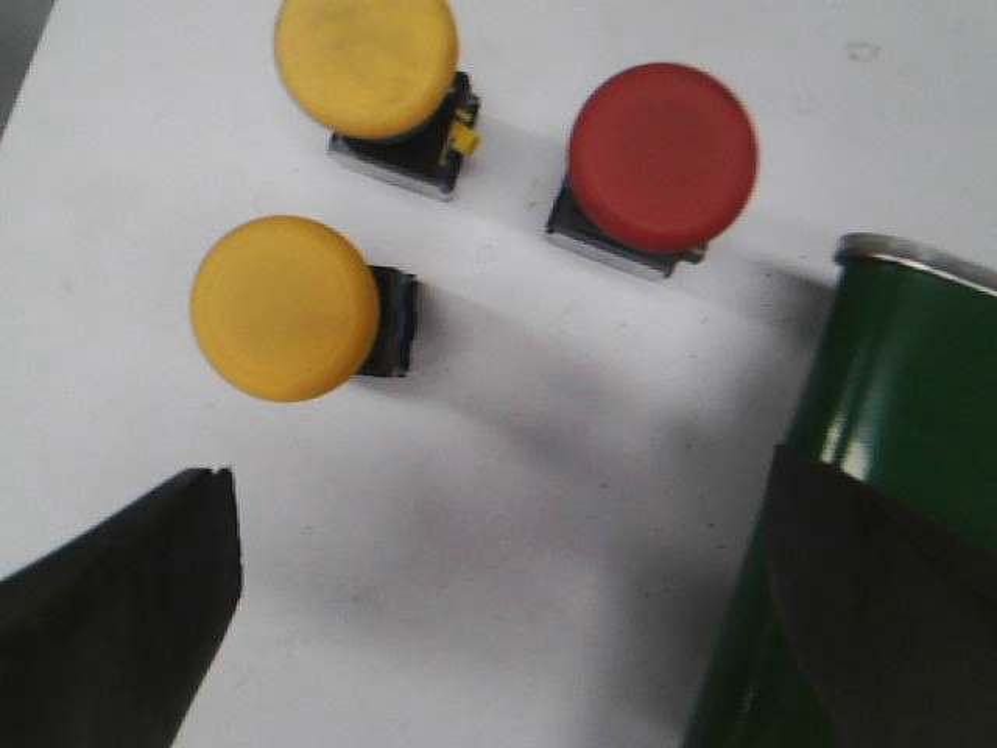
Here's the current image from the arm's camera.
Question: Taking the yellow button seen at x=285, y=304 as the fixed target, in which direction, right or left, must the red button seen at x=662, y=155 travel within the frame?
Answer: Left

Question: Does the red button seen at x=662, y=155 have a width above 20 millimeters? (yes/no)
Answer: Yes

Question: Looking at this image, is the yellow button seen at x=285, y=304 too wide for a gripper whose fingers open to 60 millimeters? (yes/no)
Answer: No

